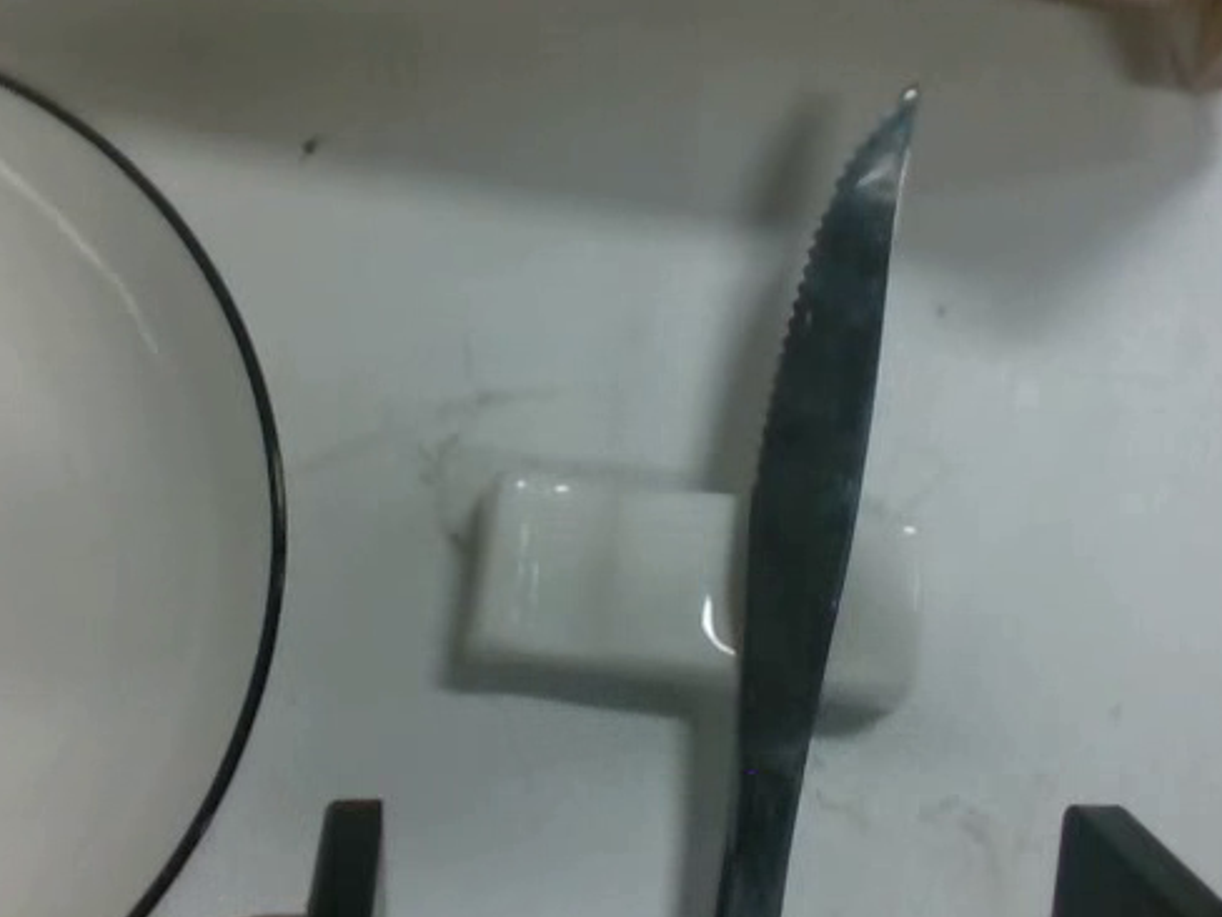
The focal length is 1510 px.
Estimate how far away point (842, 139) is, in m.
0.29
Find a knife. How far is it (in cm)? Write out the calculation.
Location: (810, 472)
Endpoints: (739, 572), (843, 590)
Size in the image = sqrt((843 - 739)^2 + (590 - 572)^2) = 106 px
Real size ≈ 1.8 cm
Depth = focal length * real size / size in the image = 1510 * 1.8 / 106 = 25.6 cm
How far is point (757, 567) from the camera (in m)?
0.26
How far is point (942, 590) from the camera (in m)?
0.27
